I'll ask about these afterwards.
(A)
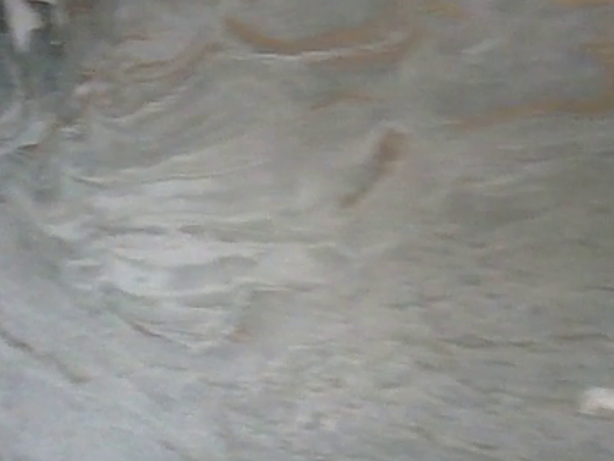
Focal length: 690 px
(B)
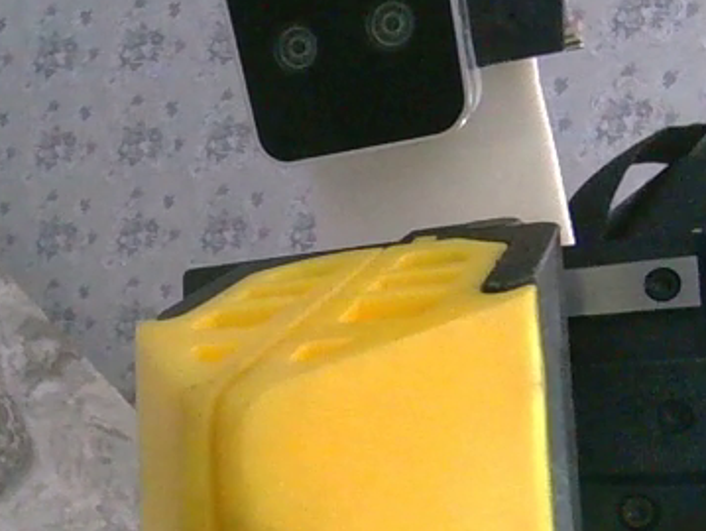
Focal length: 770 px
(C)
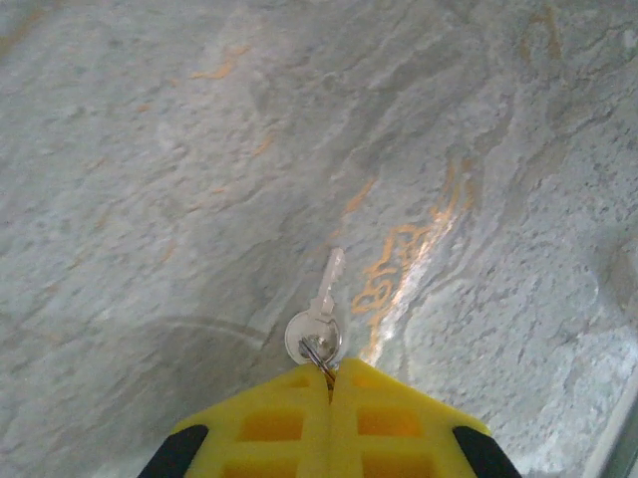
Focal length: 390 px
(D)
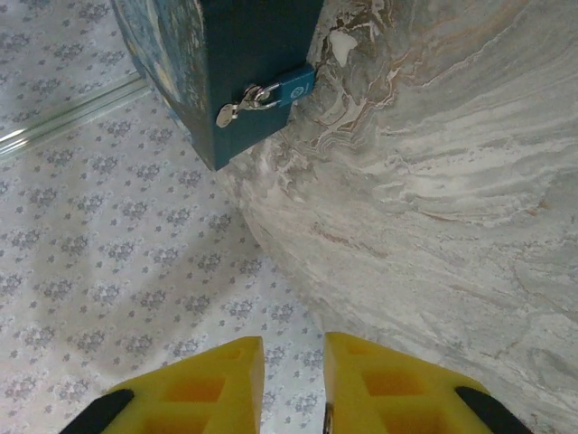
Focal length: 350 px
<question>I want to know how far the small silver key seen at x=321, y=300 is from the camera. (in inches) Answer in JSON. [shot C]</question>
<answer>{"answer_in": 4.0}</answer>
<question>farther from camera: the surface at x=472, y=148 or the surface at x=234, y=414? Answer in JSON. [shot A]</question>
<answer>{"answer": "surface at x=234, y=414"}</answer>
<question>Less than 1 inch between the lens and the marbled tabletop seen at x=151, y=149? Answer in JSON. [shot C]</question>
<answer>{"answer": false}</answer>
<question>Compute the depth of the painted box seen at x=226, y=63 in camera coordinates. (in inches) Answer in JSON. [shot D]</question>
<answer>{"answer_in": 6.9}</answer>
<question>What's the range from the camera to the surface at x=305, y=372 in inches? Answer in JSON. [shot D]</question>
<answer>{"answer_in": 28.5}</answer>
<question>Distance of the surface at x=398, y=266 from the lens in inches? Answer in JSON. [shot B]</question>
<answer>{"answer_in": 4.4}</answer>
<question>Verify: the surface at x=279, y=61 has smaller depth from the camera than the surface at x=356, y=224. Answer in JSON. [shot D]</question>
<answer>{"answer": true}</answer>
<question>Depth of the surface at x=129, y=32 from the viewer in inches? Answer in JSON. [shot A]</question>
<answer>{"answer_in": 7.5}</answer>
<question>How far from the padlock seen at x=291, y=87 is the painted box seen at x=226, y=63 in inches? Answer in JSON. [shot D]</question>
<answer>{"answer_in": 2.3}</answer>
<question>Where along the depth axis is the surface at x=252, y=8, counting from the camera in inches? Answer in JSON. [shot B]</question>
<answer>{"answer_in": 5.7}</answer>
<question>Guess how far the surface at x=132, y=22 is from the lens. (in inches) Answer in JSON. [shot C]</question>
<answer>{"answer_in": 3.6}</answer>
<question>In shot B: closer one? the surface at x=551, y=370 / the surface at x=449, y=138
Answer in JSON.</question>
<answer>{"answer": "surface at x=551, y=370"}</answer>
